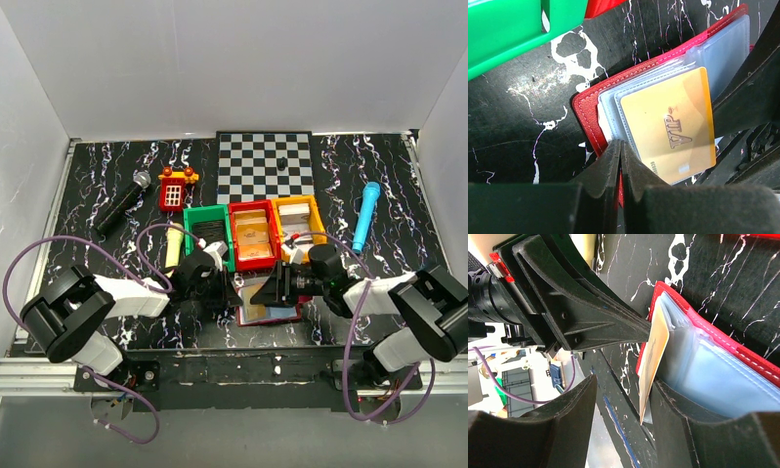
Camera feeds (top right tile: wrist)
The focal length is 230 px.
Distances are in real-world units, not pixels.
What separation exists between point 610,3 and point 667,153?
105 mm

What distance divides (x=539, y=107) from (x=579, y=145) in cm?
3.4

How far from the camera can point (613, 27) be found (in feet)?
0.43

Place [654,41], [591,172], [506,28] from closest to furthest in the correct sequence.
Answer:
[506,28], [591,172], [654,41]

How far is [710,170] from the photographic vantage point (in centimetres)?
27.8

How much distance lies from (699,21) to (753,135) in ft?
0.74

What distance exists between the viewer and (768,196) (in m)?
0.03

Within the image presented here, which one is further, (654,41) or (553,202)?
(654,41)

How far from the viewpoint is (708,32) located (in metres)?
0.15

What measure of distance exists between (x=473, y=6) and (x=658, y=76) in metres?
0.10

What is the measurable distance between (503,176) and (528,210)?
0.306 ft

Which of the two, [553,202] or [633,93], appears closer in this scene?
[553,202]

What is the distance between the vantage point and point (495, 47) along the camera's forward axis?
0.07m

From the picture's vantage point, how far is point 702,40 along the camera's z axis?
0.15 m

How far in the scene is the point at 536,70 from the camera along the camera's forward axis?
10.8 cm

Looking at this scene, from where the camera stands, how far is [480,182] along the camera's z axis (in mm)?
104

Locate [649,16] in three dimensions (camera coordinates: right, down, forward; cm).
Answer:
(1.6, -6.5, 14.6)

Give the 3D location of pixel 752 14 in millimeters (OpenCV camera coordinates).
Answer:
(136, -109, 239)

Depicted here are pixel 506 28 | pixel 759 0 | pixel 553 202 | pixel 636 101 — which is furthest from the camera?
pixel 759 0

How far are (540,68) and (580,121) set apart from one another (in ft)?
0.12

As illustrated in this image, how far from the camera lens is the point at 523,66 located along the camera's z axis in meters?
0.10

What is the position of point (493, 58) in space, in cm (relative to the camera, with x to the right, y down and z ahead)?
(-3.8, -1.7, 6.6)

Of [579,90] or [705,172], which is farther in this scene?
[705,172]
